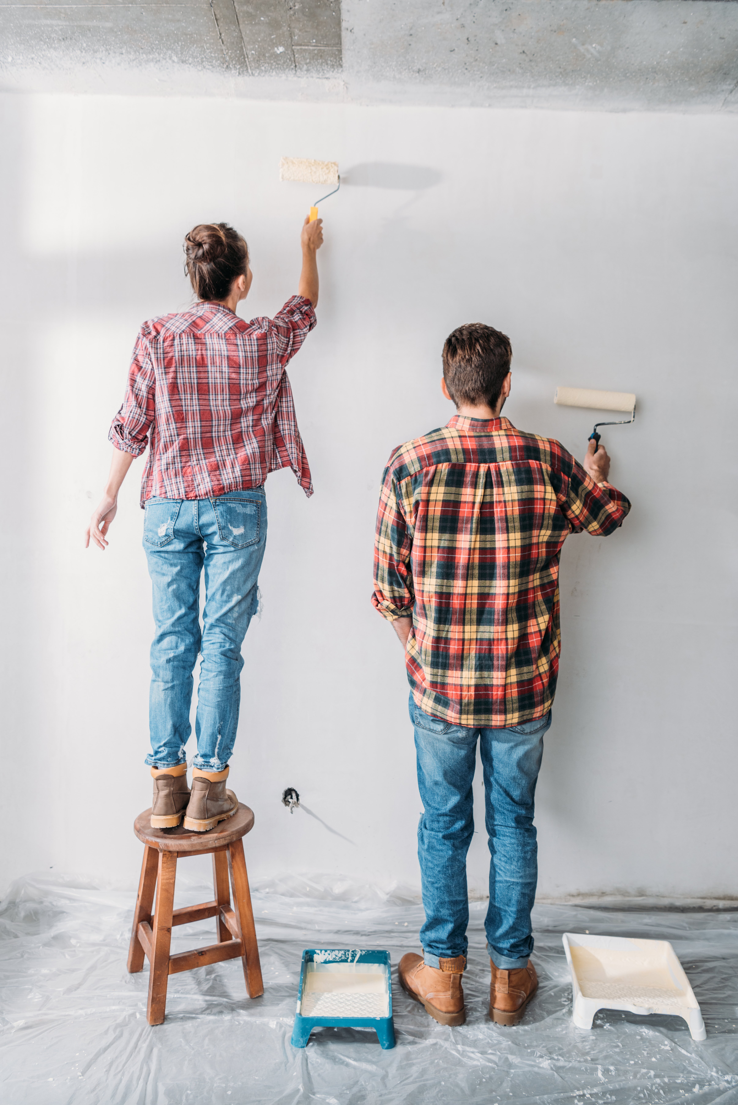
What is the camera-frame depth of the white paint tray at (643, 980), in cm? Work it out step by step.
Edge pixels: (563, 934), (705, 1038)
Physical size across the view ≈ 43.2 cm
Size in pixels = √((705 - 563)² + (1038 - 934)²) = 176 px
Focal length ≈ 690 px
Distance = focal length × physical size / size in pixels = 690 × 43.2 / 176 = 169.4 cm
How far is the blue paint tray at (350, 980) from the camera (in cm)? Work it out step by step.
Edge pixels: (297, 998), (391, 998)
Physical size across the view ≈ 21.7 cm
Size in pixels = 391 - 297 = 94 px
Distance = focal length × physical size / size in pixels = 690 × 21.7 / 94 = 159.3 cm
